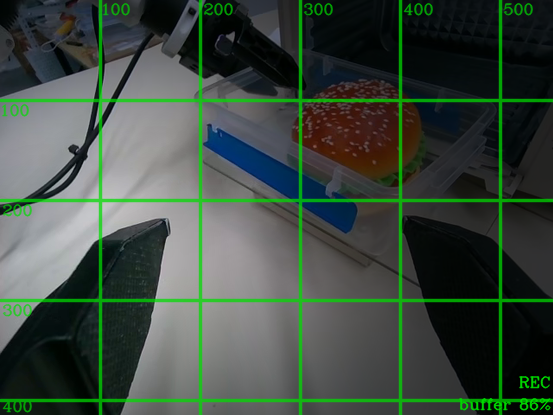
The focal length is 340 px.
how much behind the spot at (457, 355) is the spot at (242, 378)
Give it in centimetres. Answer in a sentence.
The spot at (242, 378) is more remote from the camera than the spot at (457, 355) by 13.4 centimetres.

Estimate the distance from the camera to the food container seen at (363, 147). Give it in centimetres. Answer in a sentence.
Looking through the camera, the food container seen at (363, 147) is about 22.2 centimetres away.

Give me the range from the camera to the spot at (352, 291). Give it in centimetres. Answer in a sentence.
The z-distance from the camera to the spot at (352, 291) is 24.5 centimetres.

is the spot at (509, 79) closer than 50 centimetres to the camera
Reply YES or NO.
YES

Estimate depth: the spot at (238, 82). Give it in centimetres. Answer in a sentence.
The camera is separated from the spot at (238, 82) by 30.3 centimetres.

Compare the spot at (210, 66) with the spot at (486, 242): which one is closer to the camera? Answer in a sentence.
Comparing the spot at (210, 66) with the spot at (486, 242), the nearer to the camera is the spot at (486, 242).

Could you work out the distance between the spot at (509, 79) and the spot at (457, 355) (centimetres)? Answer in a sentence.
The direct distance between the spot at (509, 79) and the spot at (457, 355) works out to 39.7 centimetres.

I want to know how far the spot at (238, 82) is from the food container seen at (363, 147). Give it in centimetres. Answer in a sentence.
From the spot at (238, 82) to the food container seen at (363, 147) it is 14.0 centimetres.

